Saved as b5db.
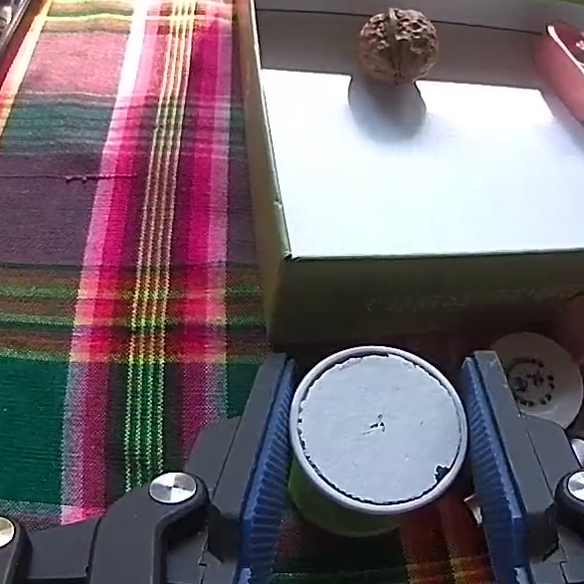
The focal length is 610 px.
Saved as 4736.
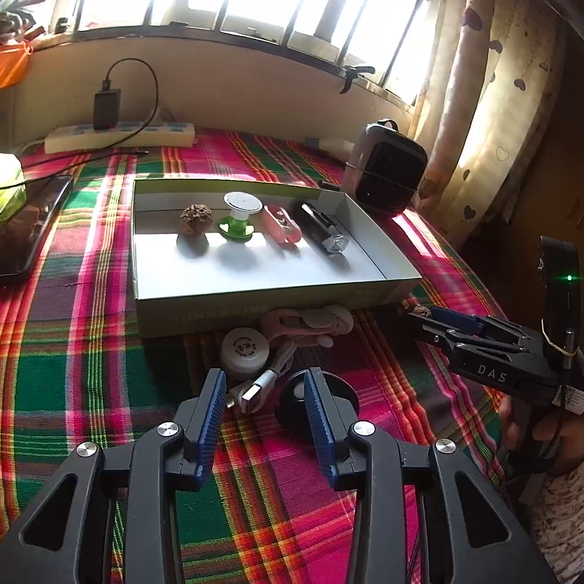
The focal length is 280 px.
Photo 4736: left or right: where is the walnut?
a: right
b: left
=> b
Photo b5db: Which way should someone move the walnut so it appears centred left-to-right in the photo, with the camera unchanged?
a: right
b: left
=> b
